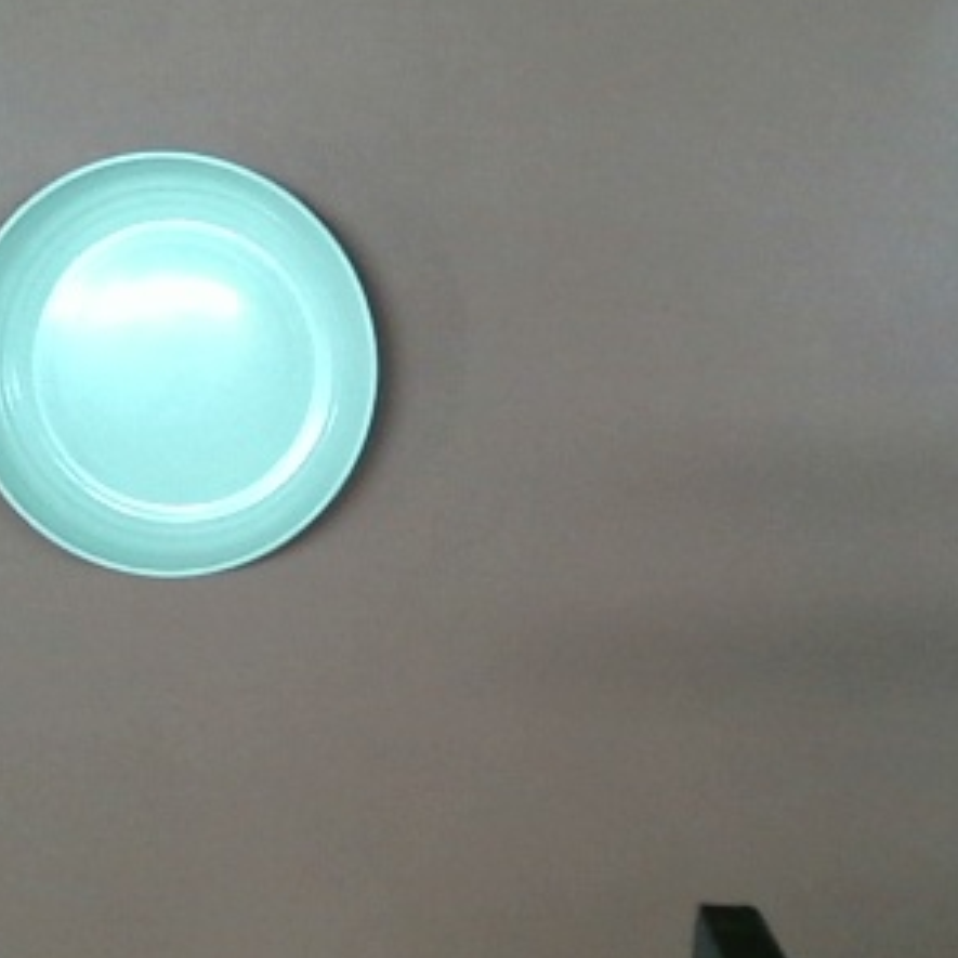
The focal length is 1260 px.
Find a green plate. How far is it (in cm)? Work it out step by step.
Pixel: (167, 355)
Opposite edges: (165, 154), (165, 576)
Span in the image = 576 - 154 = 422 px
Real span ~ 20.0 cm
Distance from the camera = focal length * real span / span in the image = 1260 * 20.0 / 422 = 59.7 cm
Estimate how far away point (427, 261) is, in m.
0.611
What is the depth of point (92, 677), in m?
0.639
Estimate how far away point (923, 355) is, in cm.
61.4
